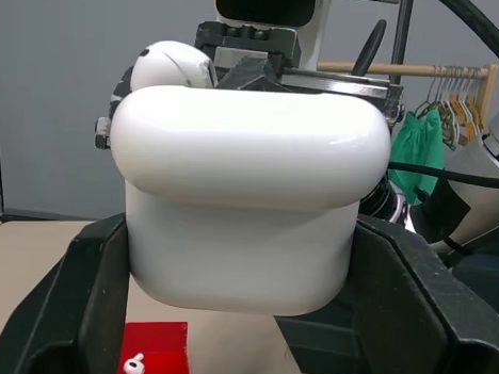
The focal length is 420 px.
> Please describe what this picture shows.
A glossy white case with a rounded lid is between the black jaws of a gripper above a beige table, with a red item on the table, robotic equipment behind, and a green cloth and hangers on a rail in the background.
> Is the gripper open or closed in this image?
The gripper is partly open, with its jaws on either side of a white object.
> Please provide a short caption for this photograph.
Robot gripper with a glossy white case
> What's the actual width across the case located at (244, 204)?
roughly 0.049 metres
